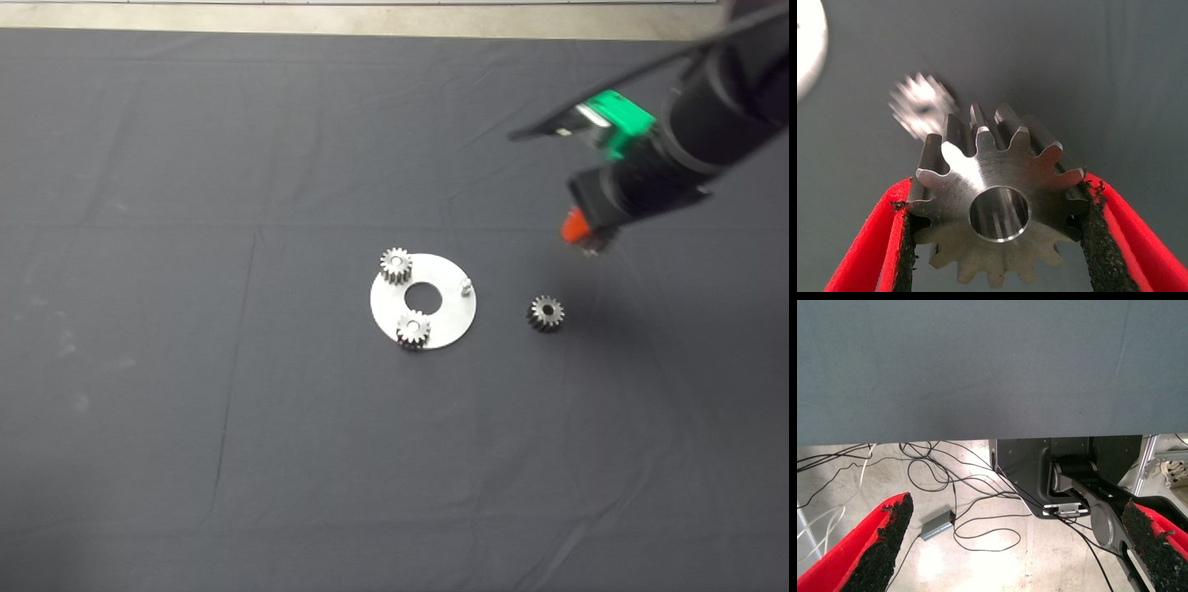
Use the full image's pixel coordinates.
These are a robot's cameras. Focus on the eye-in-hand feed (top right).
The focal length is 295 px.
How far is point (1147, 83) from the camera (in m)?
0.24
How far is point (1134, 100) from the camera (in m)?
0.24
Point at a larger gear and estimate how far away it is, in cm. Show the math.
Location: (996, 207)
Edge pixels: (916, 175), (1071, 216)
Size in the image = √((1071 − 916)² + (216 − 175)²) = 160 px
Physical size ≈ 4.3 cm
Depth = focal length × physical size ÷ size in the image = 295 × 4.3 ÷ 160 = 7.9 cm
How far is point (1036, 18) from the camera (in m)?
0.22
